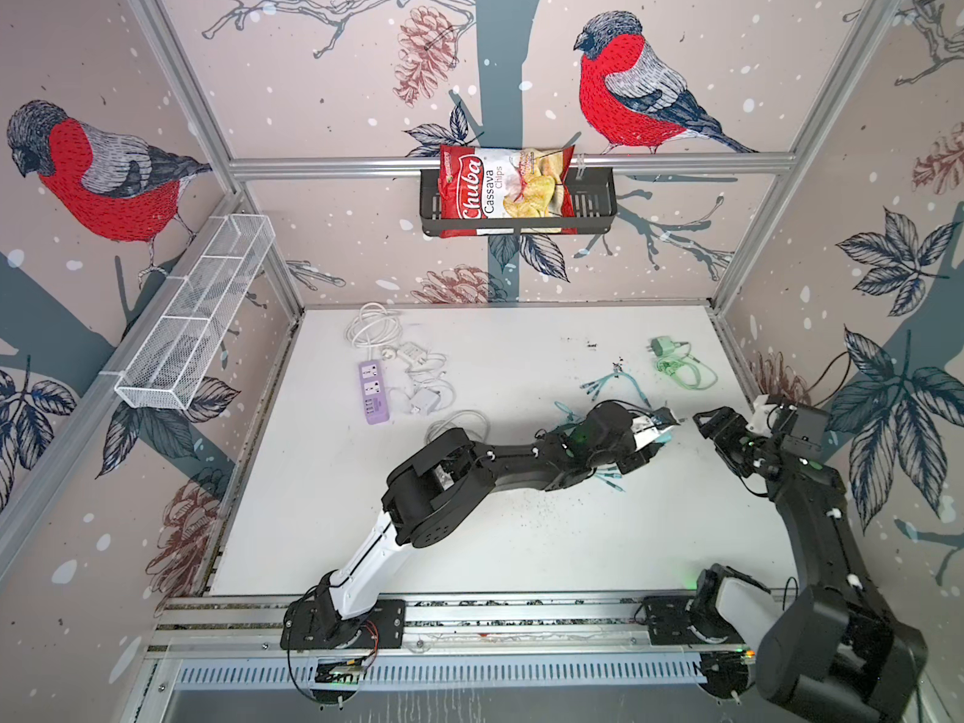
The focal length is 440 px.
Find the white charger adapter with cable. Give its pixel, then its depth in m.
(428, 390), 1.048 m
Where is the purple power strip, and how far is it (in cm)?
(374, 391), 103.0 cm
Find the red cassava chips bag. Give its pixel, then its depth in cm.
(476, 182), 91.1 cm
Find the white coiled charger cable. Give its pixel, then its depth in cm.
(380, 328), 119.1 cm
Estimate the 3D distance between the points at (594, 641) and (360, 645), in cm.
38.2
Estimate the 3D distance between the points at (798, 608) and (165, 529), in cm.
92.8
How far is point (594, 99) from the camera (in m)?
0.901
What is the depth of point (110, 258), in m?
0.691
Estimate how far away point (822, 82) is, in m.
0.862
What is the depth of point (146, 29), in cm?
75.4
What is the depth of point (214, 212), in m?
0.930
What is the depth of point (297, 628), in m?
0.737
